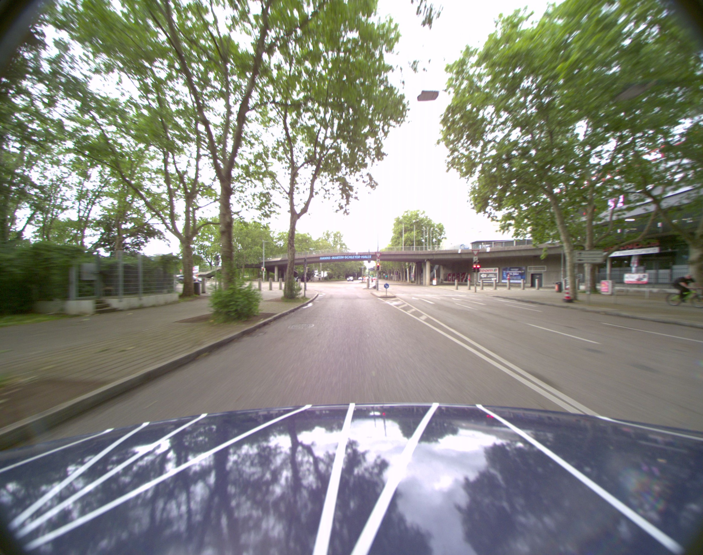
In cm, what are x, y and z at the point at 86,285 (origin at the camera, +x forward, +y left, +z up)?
(1154, 1245, -25)

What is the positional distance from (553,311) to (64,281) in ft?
74.1

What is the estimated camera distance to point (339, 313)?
11.8 meters

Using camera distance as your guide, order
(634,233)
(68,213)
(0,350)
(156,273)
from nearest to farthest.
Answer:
(0,350)
(156,273)
(634,233)
(68,213)

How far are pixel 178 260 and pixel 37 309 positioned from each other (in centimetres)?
537

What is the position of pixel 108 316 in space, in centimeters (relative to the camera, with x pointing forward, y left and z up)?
(1019, 1010, -150)

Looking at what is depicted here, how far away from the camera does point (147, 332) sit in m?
7.49

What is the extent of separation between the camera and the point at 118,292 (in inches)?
493

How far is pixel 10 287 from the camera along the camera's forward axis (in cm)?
901

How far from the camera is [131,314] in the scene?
10.8 m

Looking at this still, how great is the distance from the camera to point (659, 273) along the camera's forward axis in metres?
26.0

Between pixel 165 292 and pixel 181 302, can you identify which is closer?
pixel 165 292

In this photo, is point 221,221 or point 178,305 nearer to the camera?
point 221,221

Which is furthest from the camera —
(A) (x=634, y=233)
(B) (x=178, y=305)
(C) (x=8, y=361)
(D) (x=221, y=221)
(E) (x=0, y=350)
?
(A) (x=634, y=233)

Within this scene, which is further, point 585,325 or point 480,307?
point 480,307

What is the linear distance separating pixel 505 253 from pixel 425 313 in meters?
33.9

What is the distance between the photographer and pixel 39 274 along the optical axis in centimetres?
953

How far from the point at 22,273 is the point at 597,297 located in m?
34.3

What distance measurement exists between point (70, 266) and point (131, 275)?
1.94m

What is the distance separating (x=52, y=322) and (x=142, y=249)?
26.2 m

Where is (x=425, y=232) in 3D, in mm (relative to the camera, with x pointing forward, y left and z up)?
(73055, -21499, 14082)

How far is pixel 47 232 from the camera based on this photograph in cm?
3308

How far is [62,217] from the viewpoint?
4048cm
